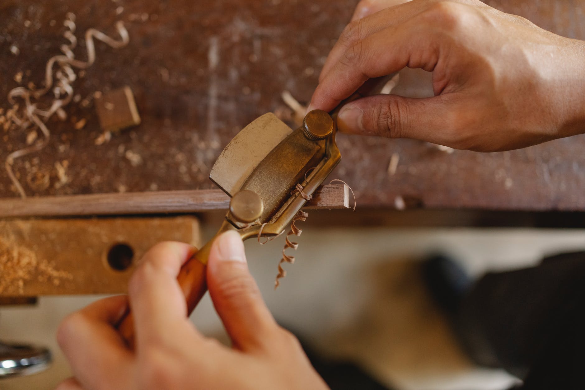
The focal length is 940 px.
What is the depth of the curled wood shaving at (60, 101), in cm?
61.2
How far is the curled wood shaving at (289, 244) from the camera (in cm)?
53.0
